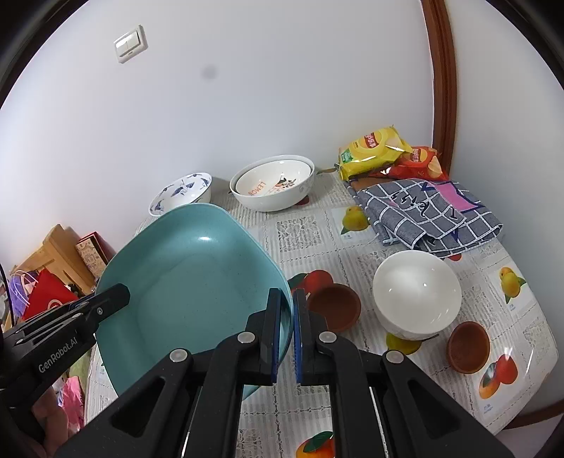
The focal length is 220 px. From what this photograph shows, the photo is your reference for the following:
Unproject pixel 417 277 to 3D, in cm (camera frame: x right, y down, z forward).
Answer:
(18.4, 5.3, 26.2)

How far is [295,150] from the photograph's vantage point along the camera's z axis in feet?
1.80

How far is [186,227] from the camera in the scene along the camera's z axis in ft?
0.53

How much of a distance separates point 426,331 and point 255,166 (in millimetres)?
514

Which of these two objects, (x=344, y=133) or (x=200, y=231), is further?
(x=344, y=133)

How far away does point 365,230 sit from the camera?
15.37 inches

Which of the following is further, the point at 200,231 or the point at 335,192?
the point at 335,192

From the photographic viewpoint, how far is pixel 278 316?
0.09 m

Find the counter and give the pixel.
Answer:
(494,345)

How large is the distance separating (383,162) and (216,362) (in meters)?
0.49

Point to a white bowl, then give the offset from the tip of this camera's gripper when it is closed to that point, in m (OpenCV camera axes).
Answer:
[416, 292], offset (0.187, 0.040, 0.139)

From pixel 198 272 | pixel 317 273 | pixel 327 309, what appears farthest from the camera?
pixel 317 273

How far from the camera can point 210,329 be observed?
0.13 m

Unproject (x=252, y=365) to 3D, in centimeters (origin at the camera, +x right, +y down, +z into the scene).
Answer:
(-1.2, 4.4, 6.7)

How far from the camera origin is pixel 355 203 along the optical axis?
449 mm

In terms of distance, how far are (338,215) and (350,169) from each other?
131 millimetres

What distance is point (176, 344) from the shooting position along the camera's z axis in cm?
12.5

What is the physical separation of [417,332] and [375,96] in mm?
559

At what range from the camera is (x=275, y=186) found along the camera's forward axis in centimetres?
53.6
